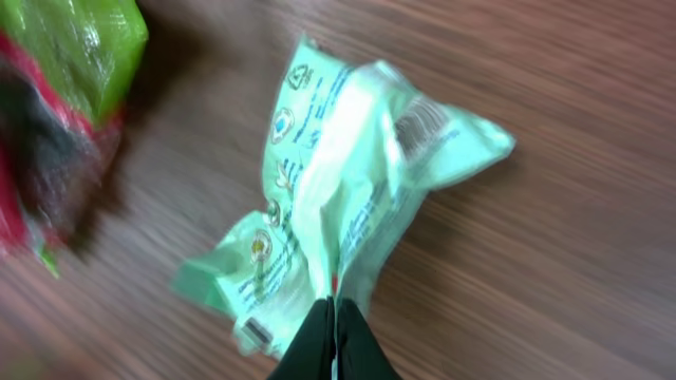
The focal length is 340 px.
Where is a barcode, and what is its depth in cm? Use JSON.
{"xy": [420, 122], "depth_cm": 11.5}
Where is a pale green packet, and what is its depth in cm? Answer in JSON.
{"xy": [370, 146], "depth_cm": 10.9}
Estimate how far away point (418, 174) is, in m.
0.117
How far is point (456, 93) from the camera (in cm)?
12.7
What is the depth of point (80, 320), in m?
0.206
